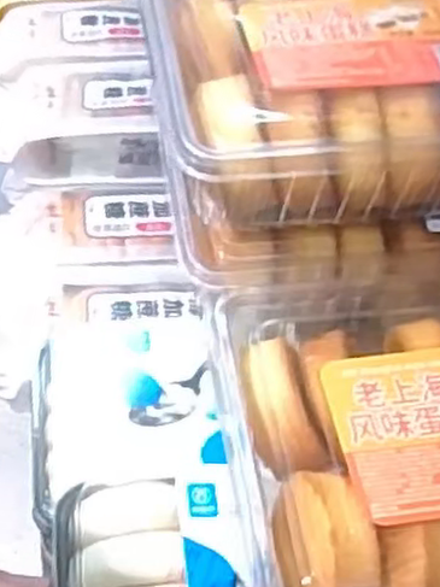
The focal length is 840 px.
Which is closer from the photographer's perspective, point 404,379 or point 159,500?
point 404,379

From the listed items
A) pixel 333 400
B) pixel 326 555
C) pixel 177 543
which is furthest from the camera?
pixel 177 543

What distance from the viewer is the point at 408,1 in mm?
412

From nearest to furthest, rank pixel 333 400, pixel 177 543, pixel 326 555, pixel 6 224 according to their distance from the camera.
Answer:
pixel 326 555, pixel 333 400, pixel 177 543, pixel 6 224

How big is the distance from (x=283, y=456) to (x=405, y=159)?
13.3 cm

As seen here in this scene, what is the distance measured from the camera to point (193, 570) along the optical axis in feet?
1.467

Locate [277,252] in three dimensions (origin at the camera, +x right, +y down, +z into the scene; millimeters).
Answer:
(27, -19, 396)

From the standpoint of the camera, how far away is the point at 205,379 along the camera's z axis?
2.049 ft

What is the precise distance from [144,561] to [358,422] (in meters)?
0.173

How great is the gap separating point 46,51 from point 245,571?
66.2 cm

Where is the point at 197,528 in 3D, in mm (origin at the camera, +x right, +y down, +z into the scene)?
(-13, 127, 463)

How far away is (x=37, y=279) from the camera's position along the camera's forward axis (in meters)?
0.793

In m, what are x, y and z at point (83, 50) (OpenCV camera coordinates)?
(-0.152, -0.273, 0.916)

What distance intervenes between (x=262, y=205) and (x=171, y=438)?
259 millimetres

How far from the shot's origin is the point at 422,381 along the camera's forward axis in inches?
14.12

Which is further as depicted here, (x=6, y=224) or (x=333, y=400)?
(x=6, y=224)

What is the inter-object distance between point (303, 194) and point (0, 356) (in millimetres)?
455

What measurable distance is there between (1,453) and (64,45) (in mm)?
752

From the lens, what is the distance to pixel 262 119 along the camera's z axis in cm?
35.2

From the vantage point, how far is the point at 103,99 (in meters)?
0.867

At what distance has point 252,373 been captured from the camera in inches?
14.44

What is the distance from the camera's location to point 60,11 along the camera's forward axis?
3.139ft

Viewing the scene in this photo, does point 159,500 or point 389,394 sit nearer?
point 389,394
